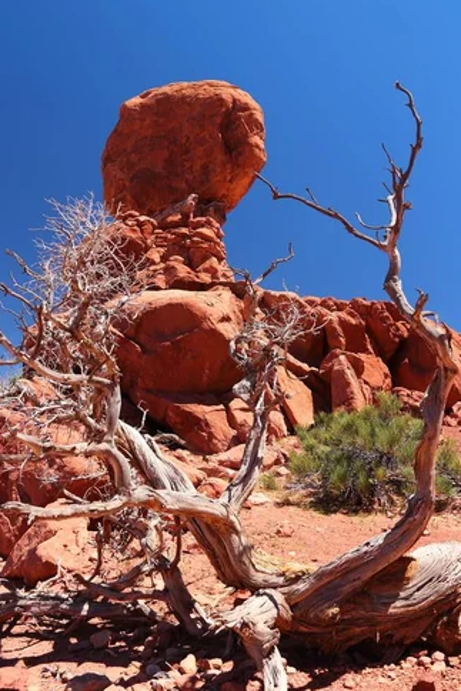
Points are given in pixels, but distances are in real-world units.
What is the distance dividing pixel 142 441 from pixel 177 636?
173 cm

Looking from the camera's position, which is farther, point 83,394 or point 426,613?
point 83,394

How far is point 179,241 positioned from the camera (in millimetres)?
19572

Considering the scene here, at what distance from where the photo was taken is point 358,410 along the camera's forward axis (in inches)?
574

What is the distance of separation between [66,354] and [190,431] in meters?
9.04

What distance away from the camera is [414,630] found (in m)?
4.15

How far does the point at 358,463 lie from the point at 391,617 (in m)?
5.27

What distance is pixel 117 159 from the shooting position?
2422cm

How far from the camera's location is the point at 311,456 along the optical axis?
10.6m

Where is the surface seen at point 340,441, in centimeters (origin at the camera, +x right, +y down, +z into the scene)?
(222, 194, 1084)

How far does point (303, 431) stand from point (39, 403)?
9.06 m

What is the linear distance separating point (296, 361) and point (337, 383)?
1.56 m

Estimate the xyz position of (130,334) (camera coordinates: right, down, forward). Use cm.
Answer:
(-288, -31, 1541)

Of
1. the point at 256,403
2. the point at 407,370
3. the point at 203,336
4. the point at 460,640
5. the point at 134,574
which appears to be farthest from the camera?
the point at 407,370

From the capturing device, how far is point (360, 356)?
17.5m

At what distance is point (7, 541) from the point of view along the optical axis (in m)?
7.26

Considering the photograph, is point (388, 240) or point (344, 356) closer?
point (388, 240)

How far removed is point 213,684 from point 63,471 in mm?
4528

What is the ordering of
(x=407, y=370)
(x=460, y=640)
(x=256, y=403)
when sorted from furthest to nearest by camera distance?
1. (x=407, y=370)
2. (x=256, y=403)
3. (x=460, y=640)

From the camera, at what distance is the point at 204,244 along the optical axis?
19.4 m

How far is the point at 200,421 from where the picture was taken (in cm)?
1393

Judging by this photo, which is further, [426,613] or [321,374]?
[321,374]

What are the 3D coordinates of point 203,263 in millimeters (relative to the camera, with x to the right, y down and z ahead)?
(-959, -2908, 18929)
